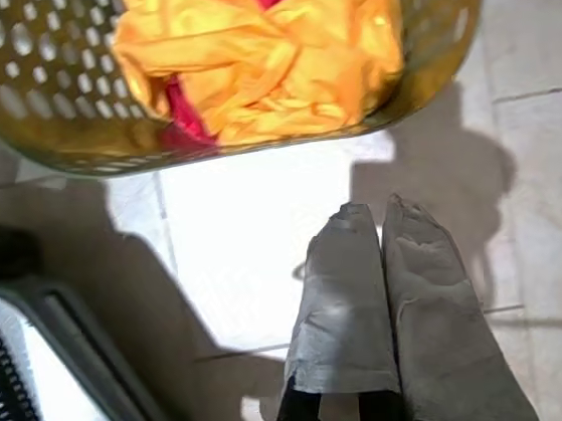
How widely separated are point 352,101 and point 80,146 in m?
0.20

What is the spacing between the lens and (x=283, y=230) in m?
0.66

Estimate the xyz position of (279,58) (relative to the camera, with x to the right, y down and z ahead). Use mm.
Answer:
(0, -109, 477)

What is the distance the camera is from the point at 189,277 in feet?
2.20

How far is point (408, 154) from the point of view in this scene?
639mm

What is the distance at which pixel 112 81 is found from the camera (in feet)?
1.76

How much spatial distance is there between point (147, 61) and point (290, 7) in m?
0.11

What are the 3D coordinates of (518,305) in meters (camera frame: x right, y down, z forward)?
(0.238, 0.095, 0.635)

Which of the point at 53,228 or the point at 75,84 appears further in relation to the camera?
the point at 53,228

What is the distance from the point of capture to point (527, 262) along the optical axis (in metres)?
0.63

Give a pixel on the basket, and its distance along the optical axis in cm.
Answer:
[22, 13], 41.9 cm

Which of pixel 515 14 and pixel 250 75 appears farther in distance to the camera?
pixel 515 14

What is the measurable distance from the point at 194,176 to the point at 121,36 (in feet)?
0.59

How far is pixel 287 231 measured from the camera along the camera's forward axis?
2.153 feet

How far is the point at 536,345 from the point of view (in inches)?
24.99

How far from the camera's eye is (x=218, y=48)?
1.539 ft

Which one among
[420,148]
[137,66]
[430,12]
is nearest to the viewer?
[430,12]
